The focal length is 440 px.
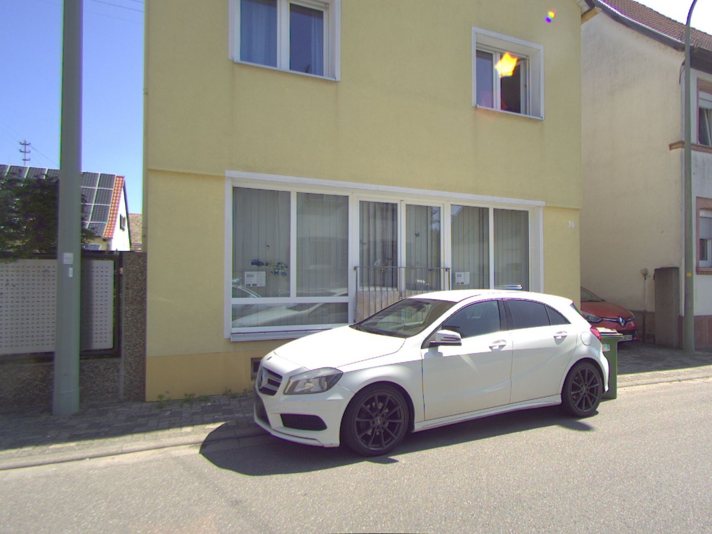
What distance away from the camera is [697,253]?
10808 millimetres

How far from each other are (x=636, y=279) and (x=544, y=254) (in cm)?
442

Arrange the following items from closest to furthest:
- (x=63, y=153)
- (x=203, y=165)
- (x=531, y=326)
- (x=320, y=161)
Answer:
(x=531, y=326) → (x=63, y=153) → (x=203, y=165) → (x=320, y=161)

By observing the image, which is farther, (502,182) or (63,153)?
(502,182)

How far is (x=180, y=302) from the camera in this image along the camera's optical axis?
5.86 metres

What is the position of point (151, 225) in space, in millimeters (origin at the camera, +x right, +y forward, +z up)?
(-2620, 5779, 507)

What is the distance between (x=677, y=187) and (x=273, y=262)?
9.40 meters

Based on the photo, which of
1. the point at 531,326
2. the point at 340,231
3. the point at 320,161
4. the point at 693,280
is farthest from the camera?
the point at 693,280

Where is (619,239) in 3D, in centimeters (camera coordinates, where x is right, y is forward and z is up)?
(694, 1119, 69)

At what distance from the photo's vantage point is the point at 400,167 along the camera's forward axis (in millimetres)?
6984

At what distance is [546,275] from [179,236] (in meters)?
6.36

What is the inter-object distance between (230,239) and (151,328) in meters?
1.55

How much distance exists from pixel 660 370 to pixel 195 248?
7839 mm

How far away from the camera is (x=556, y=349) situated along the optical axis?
15.8 feet

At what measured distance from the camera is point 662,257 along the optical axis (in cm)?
1009

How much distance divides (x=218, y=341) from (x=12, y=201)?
278 cm

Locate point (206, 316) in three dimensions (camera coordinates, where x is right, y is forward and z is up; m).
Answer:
(-2.00, 5.98, -0.64)

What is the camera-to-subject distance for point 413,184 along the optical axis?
7.04 meters

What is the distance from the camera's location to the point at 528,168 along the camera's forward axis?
7.96 meters

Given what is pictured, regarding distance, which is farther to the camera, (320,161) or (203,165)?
(320,161)

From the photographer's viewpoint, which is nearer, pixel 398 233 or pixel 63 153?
pixel 63 153

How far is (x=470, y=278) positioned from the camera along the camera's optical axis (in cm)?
798

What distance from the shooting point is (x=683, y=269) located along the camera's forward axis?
31.0 ft
